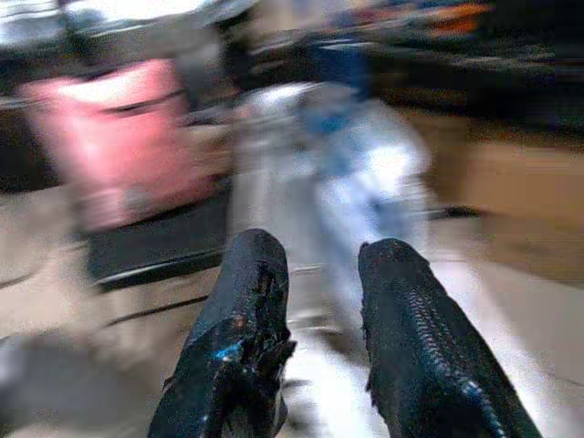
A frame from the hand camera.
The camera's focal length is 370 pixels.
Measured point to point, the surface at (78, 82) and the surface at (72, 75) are 0.033 meters apart.
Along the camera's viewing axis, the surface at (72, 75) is 0.834 meters out.
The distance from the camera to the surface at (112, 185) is 0.850 meters.
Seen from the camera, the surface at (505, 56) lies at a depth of 0.959 meters.
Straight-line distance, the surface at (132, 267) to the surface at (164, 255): 0.072 meters.
